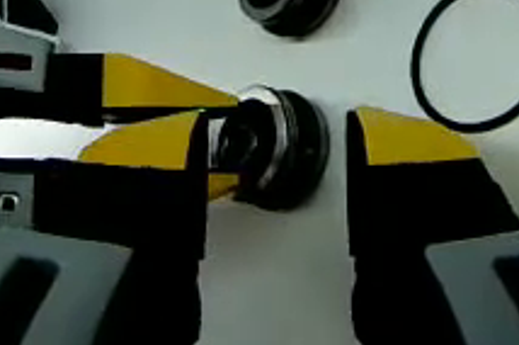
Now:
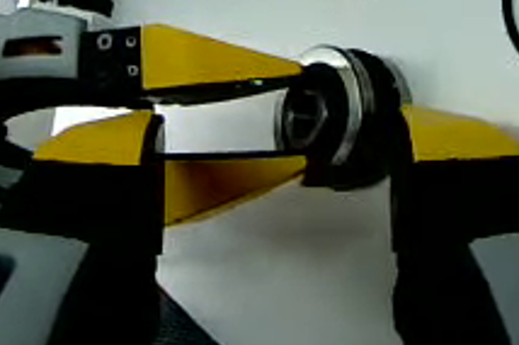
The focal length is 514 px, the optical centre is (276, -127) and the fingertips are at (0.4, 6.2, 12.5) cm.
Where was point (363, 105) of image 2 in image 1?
[289, 138]
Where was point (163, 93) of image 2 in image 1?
[118, 112]
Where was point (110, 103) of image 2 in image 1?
[66, 117]
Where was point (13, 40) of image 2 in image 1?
out of view
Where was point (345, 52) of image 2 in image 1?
[277, 92]
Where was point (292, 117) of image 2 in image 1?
[226, 144]
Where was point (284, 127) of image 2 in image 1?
[220, 151]
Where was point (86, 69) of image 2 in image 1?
[51, 85]
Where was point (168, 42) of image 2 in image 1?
[127, 69]
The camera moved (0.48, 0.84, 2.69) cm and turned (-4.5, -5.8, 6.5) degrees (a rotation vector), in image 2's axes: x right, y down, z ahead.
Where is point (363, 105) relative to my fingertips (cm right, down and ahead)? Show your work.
Match in image 1: (289, 138)
Lens distortion: too large to triangulate
Estimated depth ≈ 12.1 cm
Right of the camera ≈ 2.2 cm
Down from the camera ≈ 5.9 cm
From the fingertips = (right, down, depth) - fingertips = (2.2, 5.9, 12.1) - (0.4, 6.2, 12.5) = (1.8, -0.3, -0.4) cm
Between the fingers? yes
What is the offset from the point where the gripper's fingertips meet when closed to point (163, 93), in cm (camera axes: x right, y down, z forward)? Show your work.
Match in image 1: (118, 112)
Lens distortion: too large to triangulate
Estimated depth ≈ 13.7 cm
Right of the camera ≈ -3.3 cm
Down from the camera ≈ 6.4 cm
From the fingertips = (right, down, depth) - fingertips = (-3.3, 6.4, 13.7) - (0.4, 6.2, 12.5) = (-3.7, 0.2, 1.2) cm
Between the fingers? maybe
